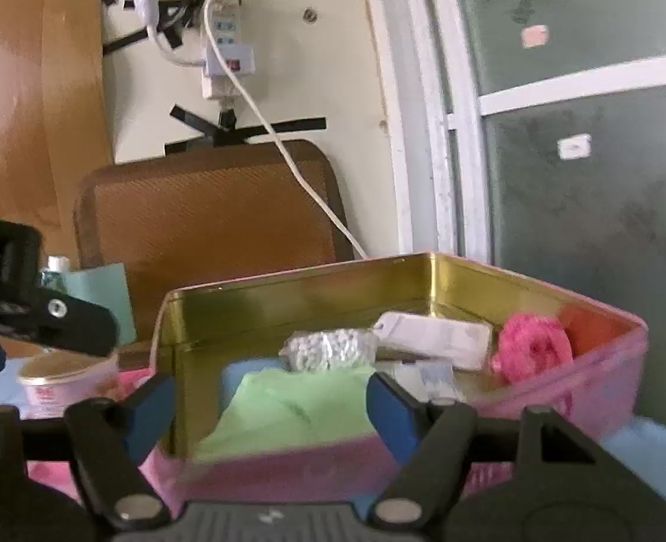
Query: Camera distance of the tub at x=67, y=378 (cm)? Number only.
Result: 25.5
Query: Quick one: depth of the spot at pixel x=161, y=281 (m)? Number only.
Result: 0.540
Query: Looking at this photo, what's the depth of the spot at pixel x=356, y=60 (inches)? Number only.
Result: 24.5
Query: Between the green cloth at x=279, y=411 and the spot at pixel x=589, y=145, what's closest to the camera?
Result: green cloth at x=279, y=411
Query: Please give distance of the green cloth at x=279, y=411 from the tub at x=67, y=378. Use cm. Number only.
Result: 15.4
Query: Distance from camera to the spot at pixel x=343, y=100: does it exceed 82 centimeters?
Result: no
